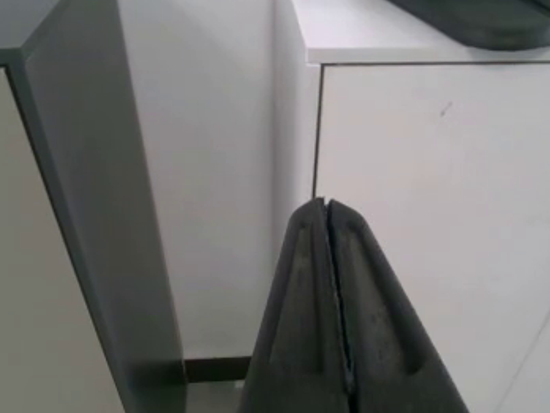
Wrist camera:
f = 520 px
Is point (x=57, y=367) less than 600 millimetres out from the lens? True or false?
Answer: true
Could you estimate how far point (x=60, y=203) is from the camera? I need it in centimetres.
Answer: 36 centimetres
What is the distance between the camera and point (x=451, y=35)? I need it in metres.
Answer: 0.32 metres
